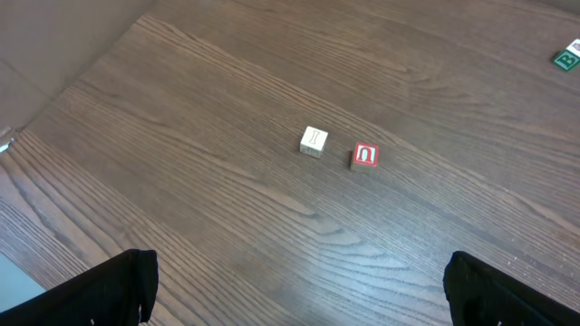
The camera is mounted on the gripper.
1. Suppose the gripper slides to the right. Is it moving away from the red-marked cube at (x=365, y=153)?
no
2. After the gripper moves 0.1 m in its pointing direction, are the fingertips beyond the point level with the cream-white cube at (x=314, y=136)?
no
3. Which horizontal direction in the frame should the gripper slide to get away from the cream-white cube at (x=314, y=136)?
left
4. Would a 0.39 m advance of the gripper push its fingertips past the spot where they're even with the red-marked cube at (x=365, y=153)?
yes
